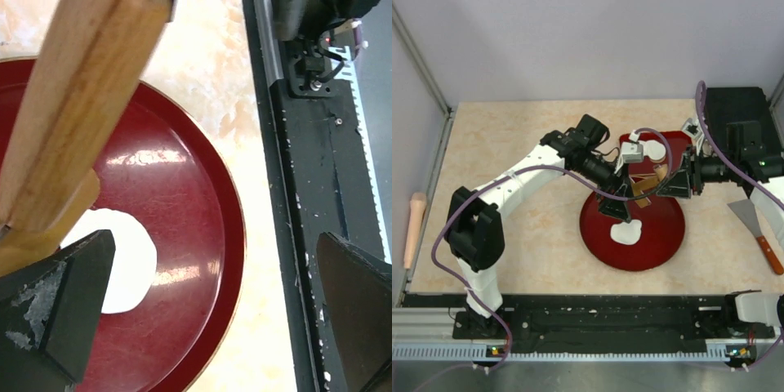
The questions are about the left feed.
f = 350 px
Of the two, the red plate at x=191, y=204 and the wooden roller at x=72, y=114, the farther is the red plate.
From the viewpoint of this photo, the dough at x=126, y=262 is 30.3 centimeters away.
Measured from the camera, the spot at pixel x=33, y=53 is 31.4 centimeters away.
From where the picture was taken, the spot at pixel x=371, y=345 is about 9.4 centimeters away.
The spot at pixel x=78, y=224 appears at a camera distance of 29.5 centimeters.
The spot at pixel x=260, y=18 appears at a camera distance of 42.0 centimeters.
